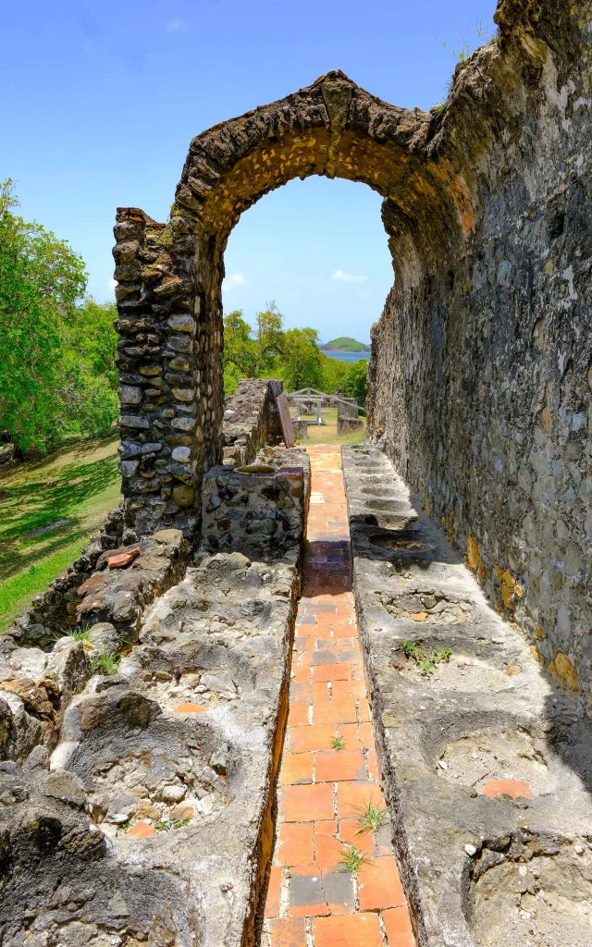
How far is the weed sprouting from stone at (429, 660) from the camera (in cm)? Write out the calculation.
Edges: (401, 646), (451, 653)
Actual span ≈ 32.2 cm
Span in the image = √((451 - 401)² + (653 - 646)²) = 50 px
Focal length ≈ 600 px
Depth = focal length × actual span / span in the image = 600 × 32.2 / 50 = 386.4 cm
